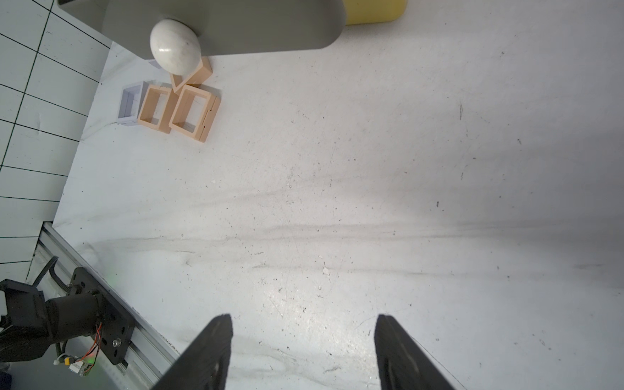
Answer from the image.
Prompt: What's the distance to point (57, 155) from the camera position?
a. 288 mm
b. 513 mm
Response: b

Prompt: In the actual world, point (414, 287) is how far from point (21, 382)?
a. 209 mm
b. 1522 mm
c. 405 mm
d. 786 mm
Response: d

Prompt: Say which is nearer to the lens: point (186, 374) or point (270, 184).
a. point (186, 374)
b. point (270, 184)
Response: a

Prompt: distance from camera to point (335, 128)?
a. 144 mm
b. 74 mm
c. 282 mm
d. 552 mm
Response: c

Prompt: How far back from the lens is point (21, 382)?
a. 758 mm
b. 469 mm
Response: b

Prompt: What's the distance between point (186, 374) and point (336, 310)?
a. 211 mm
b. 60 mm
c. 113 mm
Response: a

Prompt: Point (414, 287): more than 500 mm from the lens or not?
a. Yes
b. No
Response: b

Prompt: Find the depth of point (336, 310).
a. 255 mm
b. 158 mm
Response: a

